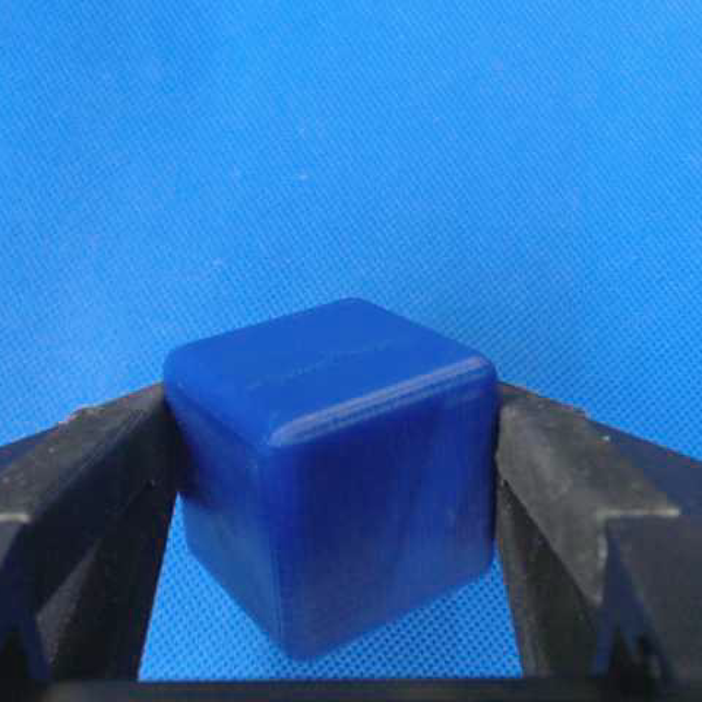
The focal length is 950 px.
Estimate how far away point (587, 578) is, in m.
0.099
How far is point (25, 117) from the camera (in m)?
0.212
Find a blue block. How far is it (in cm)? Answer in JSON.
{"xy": [337, 423], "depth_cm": 12.0}
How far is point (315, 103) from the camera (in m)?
0.214
